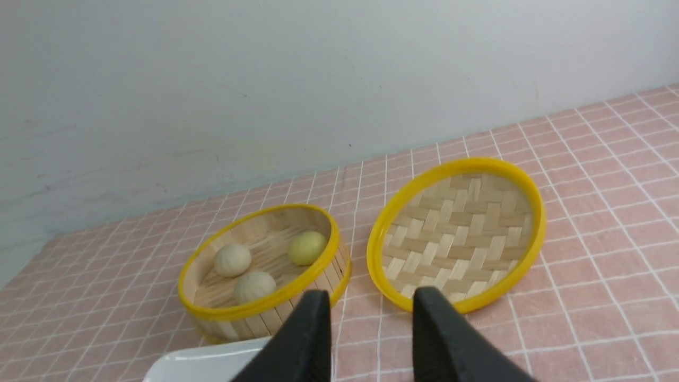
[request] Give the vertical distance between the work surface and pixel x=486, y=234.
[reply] Pixel x=486, y=234 is 0.032 metres above the work surface.
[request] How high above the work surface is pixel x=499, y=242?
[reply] Relative to the work surface, the height of pixel x=499, y=242 is 0.032 metres.
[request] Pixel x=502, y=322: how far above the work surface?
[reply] Relative to the work surface, the height of pixel x=502, y=322 is 0.000 metres.
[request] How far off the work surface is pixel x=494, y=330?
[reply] Measured up from the work surface, pixel x=494, y=330 is at 0.000 metres.
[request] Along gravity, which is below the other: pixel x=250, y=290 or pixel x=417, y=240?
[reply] The one that's lower is pixel x=417, y=240.
